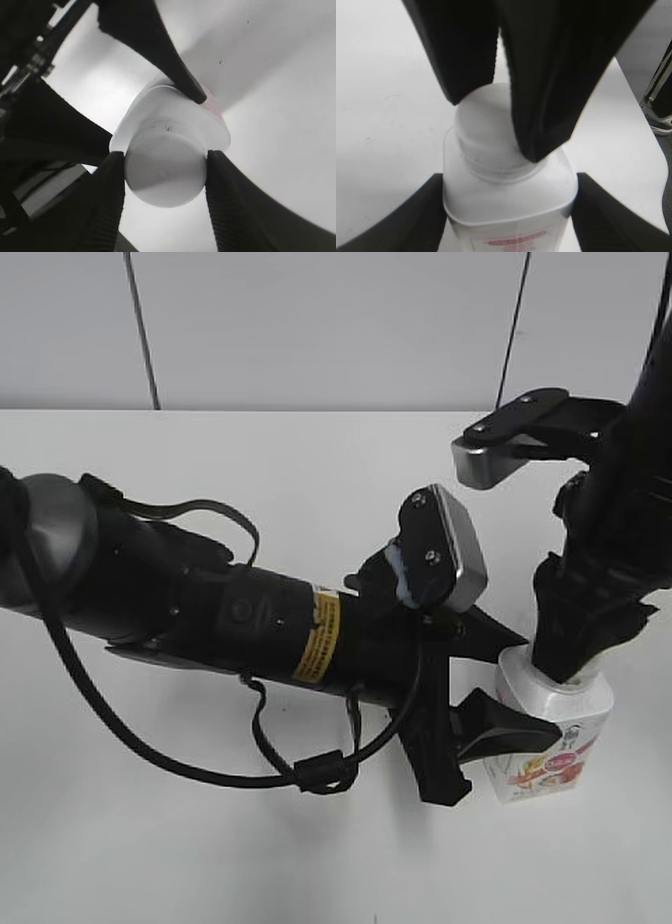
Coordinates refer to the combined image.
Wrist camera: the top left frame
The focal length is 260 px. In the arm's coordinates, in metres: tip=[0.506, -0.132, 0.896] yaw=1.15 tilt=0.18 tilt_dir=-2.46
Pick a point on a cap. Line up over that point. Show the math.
Cap: pixel (165, 176)
Where the gripper would land: (166, 170)
Gap right in the picture ≈ -0.001 m
Gap up in the picture ≈ -0.001 m
Picture right, in the arm's axes = (cos(yaw), sin(yaw)) = (cos(1.15), sin(1.15)) = (0.408, 0.913)
Picture up, in the arm's axes = (-sin(yaw), cos(yaw)) = (-0.913, 0.408)
Move = gap right × picture right + gap up × picture up = -0.001 × (0.408, 0.913) + (-0.001) × (-0.913, 0.408) = (0.001, -0.001) m
Goal = tip + move = (0.506, -0.132) + (0.001, -0.001) = (0.507, -0.133) m
Distance to move = √(0.001² + (-0.001)²) = 0.001 m
Lined up already (within 0.02 m)? 0.001 < 0.02, so yes
